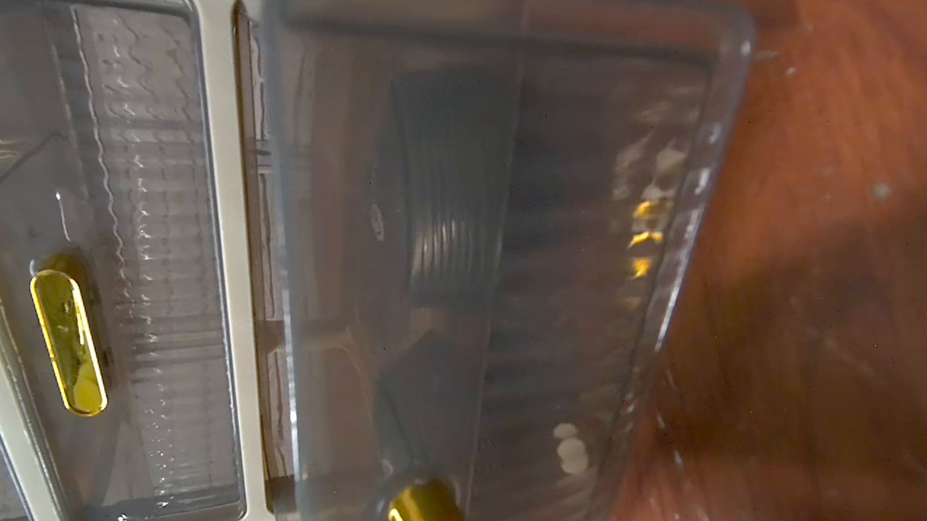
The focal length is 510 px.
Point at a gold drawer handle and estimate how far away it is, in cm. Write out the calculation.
Pixel: (58, 287)
Endpoints: (53, 259), (84, 416)
Apparent span = √((84 − 53)² + (416 − 259)²) = 160 px
Physical span ≈ 5.7 cm
Depth = focal length × physical span / apparent span = 510 × 5.7 / 160 = 18.2 cm
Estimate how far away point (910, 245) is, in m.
0.063
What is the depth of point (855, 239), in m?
0.069
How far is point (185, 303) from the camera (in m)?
0.191
